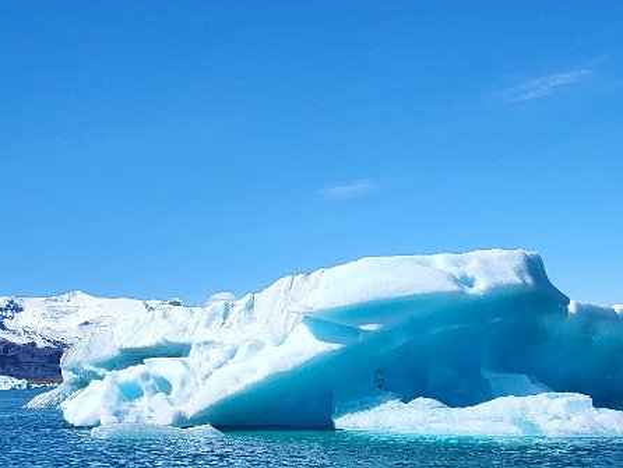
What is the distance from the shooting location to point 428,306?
31460 millimetres

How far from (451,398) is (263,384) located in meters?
8.71

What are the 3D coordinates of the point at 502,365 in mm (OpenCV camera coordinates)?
(8451, 5987, 38567)

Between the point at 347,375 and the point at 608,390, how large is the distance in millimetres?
14229

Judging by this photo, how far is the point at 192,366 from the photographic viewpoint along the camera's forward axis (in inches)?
1623

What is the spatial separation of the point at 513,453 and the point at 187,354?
77.9 feet

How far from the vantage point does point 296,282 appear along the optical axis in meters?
40.9

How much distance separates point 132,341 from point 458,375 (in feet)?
70.4

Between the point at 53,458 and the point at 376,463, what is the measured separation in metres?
12.6

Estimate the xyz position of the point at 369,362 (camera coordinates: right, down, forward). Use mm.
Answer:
(2343, 5350, 34872)

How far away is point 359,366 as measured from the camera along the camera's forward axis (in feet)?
115

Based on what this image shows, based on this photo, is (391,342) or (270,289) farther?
(270,289)

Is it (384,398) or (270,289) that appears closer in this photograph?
(384,398)

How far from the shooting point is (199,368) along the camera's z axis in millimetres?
40263

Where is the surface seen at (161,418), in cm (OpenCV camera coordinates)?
(-725, 892, 3965)

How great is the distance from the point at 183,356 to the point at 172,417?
962 centimetres

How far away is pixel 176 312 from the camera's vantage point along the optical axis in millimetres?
48752

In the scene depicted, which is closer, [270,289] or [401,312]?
[401,312]

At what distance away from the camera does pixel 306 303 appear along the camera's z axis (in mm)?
31777

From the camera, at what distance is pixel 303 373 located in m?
33.4

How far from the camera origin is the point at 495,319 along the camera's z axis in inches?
1374
